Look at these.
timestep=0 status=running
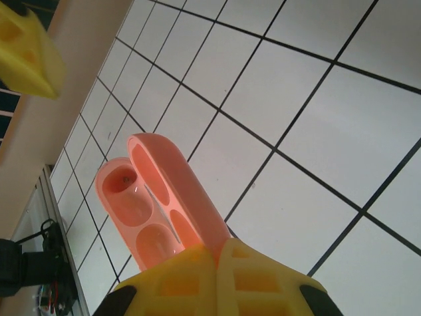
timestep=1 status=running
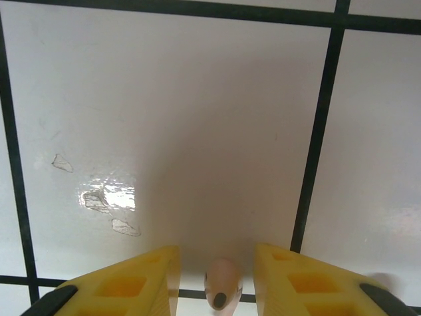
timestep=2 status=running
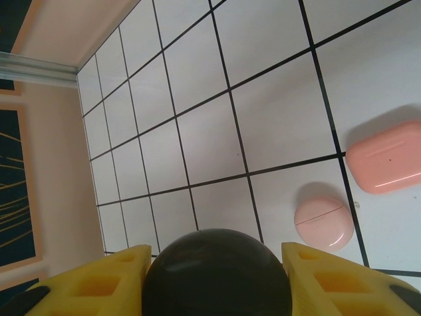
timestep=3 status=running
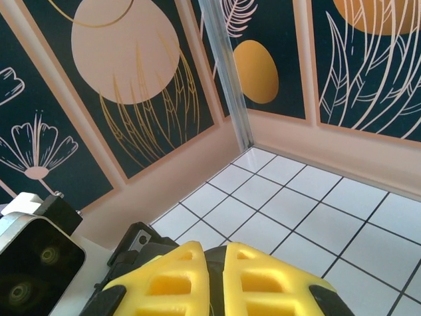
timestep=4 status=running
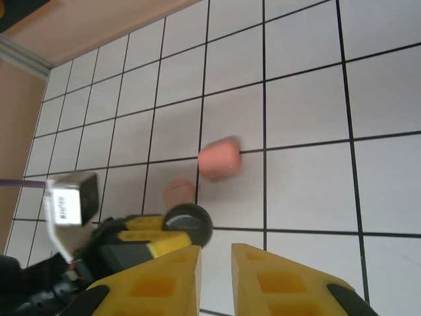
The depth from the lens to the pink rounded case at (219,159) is 34.5 cm.
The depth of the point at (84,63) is 63.3 cm.
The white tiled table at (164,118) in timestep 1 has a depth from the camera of 8.3 cm.
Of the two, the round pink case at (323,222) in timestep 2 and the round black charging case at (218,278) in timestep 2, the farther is the round pink case.
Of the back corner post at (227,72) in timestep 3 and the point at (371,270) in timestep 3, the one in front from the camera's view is the point at (371,270) in timestep 3.
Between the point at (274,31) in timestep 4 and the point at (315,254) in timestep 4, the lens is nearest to the point at (315,254) in timestep 4.
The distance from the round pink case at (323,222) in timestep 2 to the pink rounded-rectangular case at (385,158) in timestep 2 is 7.1 cm.
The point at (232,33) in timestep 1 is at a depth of 7.6 cm.
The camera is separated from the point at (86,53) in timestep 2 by 56.8 cm.
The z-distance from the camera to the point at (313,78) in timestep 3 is 59.3 cm.
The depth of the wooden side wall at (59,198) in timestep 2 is 57.3 cm.
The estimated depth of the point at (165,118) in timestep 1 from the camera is 8.3 cm.
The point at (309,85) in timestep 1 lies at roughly 8.0 cm from the camera.
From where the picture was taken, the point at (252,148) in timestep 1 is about 8.5 cm away.
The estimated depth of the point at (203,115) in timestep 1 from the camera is 8.3 cm.
